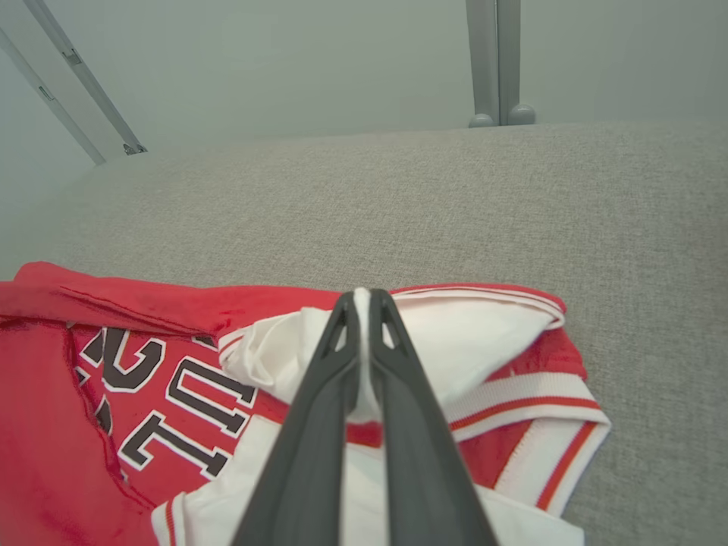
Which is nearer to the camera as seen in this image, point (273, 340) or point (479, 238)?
point (273, 340)

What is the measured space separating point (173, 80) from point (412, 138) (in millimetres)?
721

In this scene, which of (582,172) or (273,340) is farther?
(582,172)

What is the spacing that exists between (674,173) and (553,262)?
10.4 cm

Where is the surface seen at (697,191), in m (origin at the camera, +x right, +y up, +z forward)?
(0.181, 0.044, 0.203)

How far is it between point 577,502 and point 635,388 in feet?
0.162

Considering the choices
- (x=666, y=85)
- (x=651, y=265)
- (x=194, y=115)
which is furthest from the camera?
(x=194, y=115)

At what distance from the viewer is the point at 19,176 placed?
0.804 metres

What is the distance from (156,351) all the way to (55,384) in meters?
0.066

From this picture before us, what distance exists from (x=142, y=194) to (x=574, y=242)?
446 millimetres

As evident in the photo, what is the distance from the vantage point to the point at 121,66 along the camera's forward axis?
2.739ft

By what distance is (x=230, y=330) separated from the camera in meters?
0.202

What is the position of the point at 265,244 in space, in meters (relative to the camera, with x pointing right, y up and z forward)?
(-0.073, 0.021, 0.276)

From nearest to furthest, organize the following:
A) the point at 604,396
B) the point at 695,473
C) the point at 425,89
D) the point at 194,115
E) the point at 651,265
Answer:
the point at 695,473
the point at 604,396
the point at 651,265
the point at 425,89
the point at 194,115

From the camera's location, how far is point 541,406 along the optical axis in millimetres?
144

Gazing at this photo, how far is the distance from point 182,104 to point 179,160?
0.482 m

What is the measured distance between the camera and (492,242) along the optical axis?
8.43 inches

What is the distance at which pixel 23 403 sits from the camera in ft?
0.702

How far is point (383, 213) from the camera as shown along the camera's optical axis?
0.856 feet

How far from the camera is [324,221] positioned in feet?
0.902

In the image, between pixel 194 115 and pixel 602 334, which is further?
pixel 194 115

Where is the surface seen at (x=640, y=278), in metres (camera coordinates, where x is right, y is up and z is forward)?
(0.127, -0.003, 0.174)

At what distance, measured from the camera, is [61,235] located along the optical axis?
430 millimetres
